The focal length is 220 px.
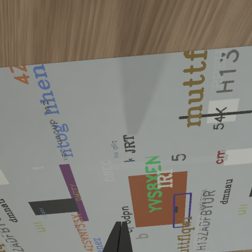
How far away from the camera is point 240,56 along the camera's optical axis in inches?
4.47

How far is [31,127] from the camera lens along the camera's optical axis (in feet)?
0.460

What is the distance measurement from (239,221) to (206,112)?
127 millimetres

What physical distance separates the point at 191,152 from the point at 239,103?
0.045 m

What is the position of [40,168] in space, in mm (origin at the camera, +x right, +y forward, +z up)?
(-60, 160, -30)

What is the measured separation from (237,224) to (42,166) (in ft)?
0.580

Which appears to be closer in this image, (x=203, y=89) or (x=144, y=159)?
(x=203, y=89)

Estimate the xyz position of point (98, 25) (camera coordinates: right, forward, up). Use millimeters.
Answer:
(-13, 107, 48)

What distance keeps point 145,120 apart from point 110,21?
0.058 m

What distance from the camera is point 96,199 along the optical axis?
0.178m

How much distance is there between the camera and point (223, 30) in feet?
0.351

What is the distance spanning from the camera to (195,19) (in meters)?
0.105

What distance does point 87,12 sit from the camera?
0.343 ft

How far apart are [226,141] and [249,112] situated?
0.079 feet

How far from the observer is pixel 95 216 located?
0.190 meters

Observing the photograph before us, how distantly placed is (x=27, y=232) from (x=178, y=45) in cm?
19.9

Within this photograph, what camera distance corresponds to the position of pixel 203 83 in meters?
0.122

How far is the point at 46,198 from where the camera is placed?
0.177 metres

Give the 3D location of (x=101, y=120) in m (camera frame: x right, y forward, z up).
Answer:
(-0.015, 0.137, 0.003)
